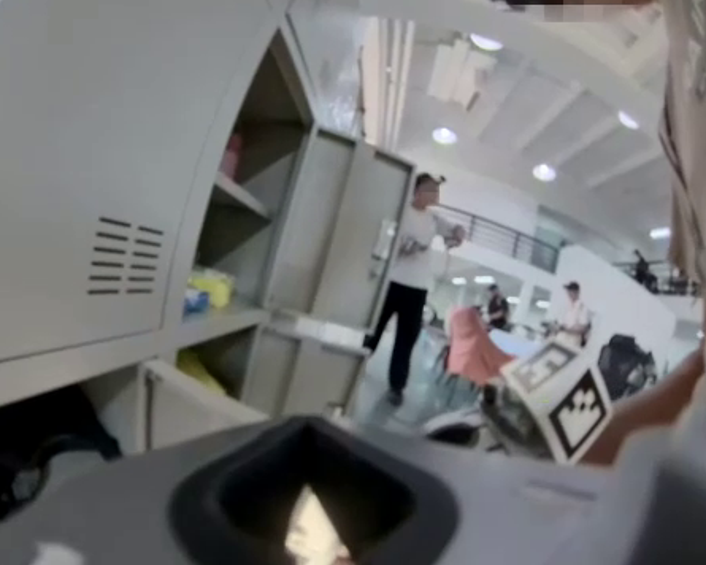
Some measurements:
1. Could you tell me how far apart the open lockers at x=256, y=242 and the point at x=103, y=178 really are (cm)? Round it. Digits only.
41
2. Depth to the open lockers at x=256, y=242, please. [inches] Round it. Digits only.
20
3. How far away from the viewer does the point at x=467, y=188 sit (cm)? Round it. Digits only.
591
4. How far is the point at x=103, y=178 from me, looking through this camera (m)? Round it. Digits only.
0.10
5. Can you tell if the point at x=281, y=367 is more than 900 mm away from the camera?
No
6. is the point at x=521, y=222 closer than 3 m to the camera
No
